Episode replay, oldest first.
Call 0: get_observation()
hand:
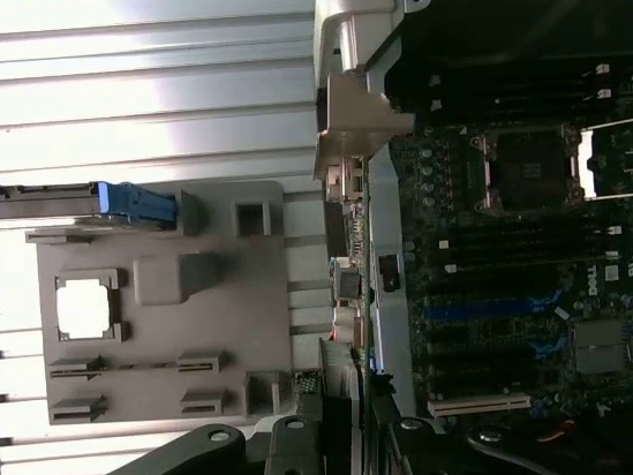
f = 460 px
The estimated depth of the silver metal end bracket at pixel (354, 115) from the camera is 127 mm.
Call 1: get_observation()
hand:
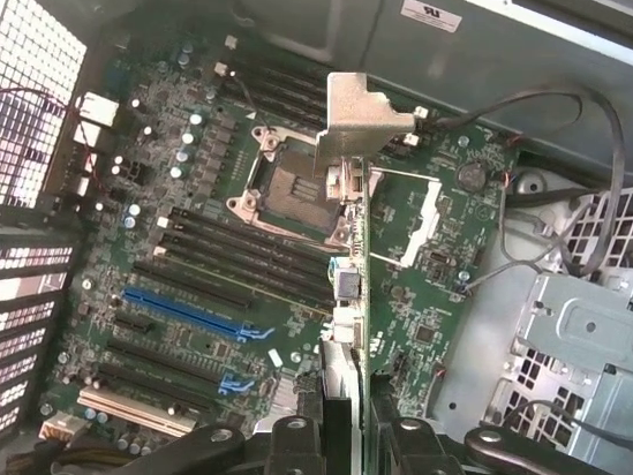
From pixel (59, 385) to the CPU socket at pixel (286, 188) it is 226 mm.
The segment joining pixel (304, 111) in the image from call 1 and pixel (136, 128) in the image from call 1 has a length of 125 mm.
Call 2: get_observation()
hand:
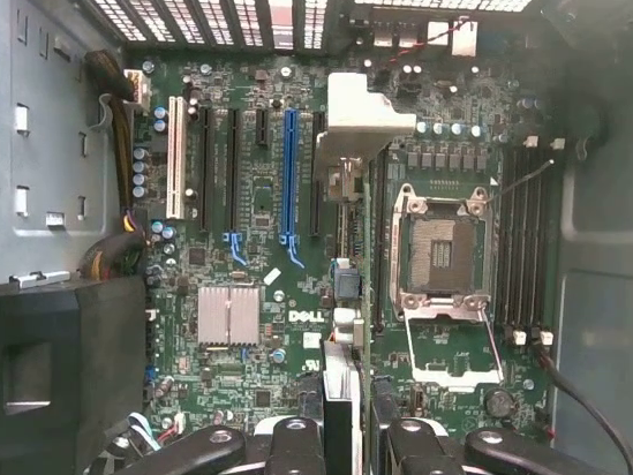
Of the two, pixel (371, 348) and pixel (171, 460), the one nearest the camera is pixel (171, 460).
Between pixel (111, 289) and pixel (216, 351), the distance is 102 mm.
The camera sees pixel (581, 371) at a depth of 311 mm.
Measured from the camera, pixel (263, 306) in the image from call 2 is 338 mm away.
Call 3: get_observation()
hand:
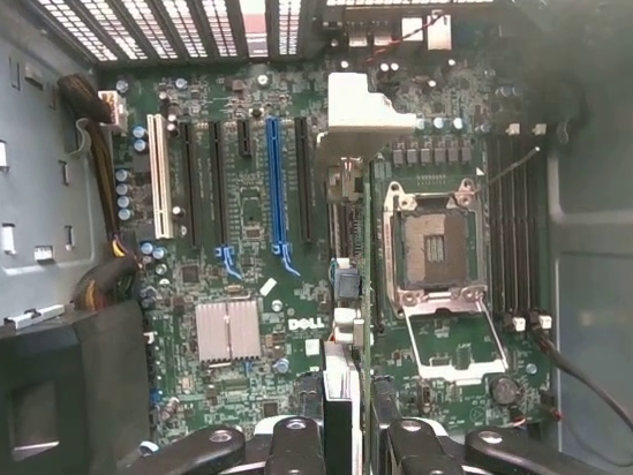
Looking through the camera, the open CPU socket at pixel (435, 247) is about 342 mm away.
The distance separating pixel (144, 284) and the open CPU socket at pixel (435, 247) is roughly 216 mm.
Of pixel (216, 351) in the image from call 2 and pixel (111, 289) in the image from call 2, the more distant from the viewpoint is pixel (216, 351) in the image from call 2.
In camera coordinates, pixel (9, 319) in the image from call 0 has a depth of 404 mm.
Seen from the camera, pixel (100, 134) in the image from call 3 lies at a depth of 303 mm.
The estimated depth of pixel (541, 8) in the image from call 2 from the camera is 294 mm.
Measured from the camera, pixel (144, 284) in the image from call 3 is 328 mm away.
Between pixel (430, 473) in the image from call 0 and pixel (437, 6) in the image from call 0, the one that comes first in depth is pixel (430, 473) in the image from call 0.
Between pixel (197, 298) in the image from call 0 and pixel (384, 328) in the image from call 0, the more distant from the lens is pixel (197, 298) in the image from call 0.
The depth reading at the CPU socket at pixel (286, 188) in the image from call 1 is 338 mm.
